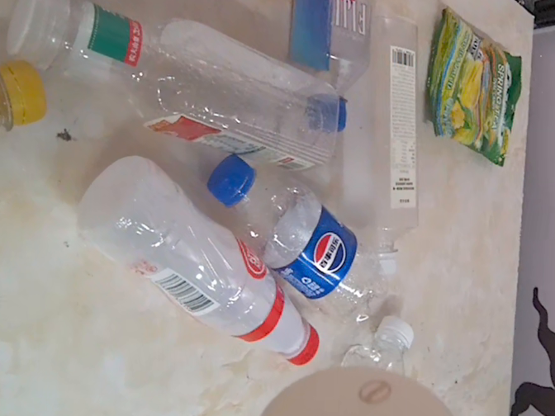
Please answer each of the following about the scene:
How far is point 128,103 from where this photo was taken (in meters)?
0.37

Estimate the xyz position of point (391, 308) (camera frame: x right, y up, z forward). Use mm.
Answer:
(114, -89, 538)

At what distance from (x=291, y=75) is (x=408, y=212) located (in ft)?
0.52

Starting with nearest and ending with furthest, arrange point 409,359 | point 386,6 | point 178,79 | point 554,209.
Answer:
point 178,79, point 386,6, point 409,359, point 554,209

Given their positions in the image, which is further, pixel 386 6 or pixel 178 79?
pixel 386 6

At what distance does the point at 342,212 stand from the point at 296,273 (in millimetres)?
97

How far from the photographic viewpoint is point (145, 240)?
31.4cm

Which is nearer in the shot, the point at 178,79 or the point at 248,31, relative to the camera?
the point at 178,79

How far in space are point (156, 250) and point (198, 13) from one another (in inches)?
6.69

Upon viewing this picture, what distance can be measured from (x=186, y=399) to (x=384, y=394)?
0.34 meters

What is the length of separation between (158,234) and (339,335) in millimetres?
232

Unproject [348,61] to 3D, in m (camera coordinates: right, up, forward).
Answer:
(0.058, 0.109, 0.424)

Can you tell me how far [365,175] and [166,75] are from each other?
7.83 inches

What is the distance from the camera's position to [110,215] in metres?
0.30

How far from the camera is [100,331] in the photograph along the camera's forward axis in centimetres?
36.4

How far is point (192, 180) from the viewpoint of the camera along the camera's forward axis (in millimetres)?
399

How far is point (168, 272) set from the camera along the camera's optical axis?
0.33 metres

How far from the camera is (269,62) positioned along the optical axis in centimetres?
36.2

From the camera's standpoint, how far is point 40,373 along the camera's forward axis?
0.34m

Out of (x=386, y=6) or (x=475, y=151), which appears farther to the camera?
(x=475, y=151)

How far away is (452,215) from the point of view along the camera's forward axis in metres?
0.59

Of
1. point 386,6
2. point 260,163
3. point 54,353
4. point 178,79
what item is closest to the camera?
point 178,79

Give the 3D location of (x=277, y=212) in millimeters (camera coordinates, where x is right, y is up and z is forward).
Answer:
(3, -1, 406)
